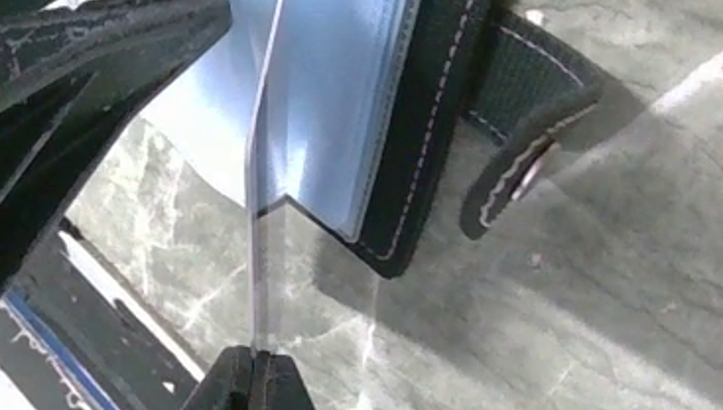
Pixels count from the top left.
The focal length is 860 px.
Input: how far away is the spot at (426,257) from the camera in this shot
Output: 178 mm
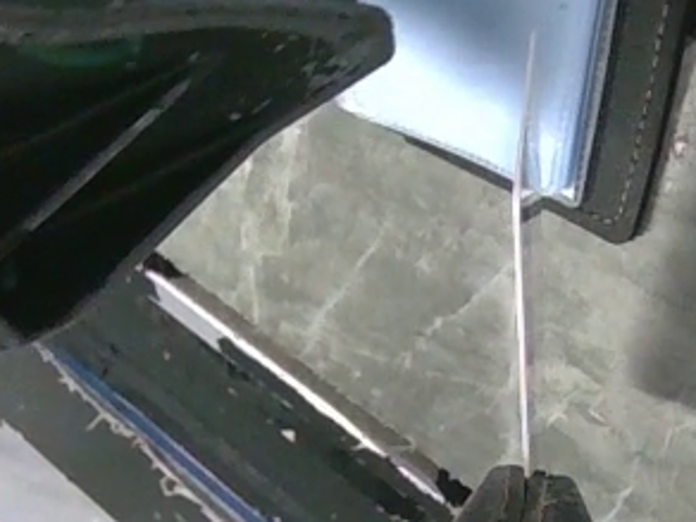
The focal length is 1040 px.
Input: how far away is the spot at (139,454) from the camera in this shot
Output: 360 mm
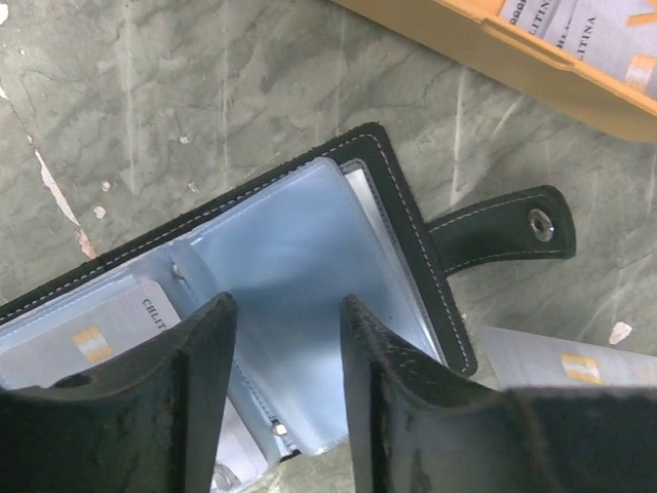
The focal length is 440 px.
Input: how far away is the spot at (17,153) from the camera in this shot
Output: 129 mm
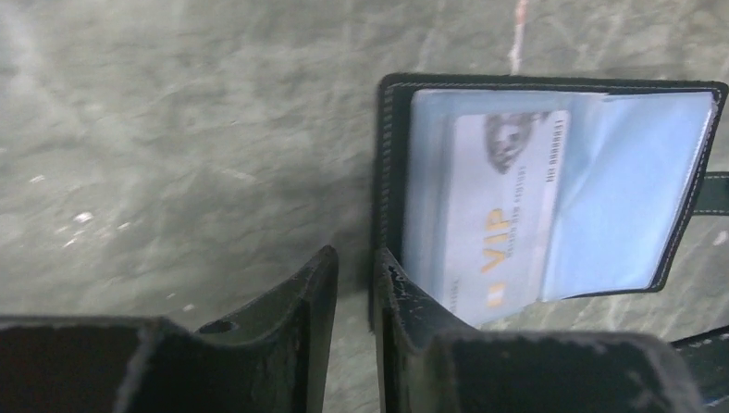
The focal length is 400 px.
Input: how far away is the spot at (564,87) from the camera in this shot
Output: 157 mm
